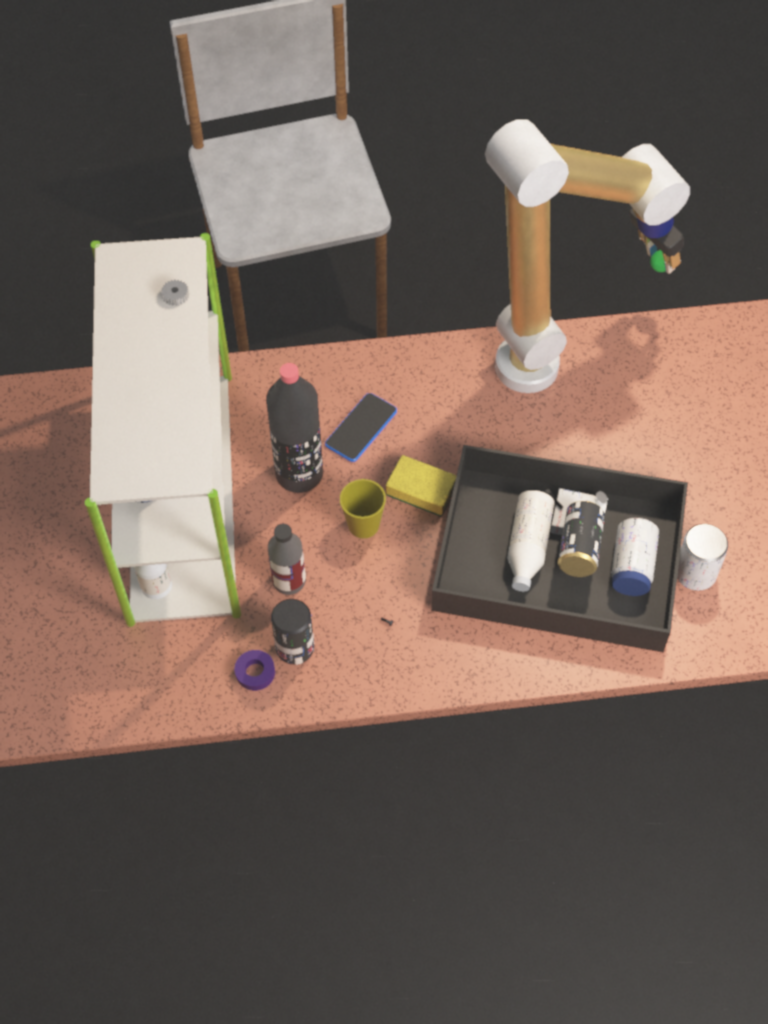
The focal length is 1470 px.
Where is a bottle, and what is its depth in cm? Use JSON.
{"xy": [295, 431], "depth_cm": 248.7}
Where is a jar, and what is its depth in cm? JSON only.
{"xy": [634, 556], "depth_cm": 250.0}
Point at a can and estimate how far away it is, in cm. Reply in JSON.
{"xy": [581, 538], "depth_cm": 248.2}
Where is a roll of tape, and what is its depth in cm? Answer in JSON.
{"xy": [257, 680], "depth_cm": 244.4}
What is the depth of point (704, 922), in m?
3.198
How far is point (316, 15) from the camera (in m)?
3.523
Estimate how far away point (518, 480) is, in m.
2.664
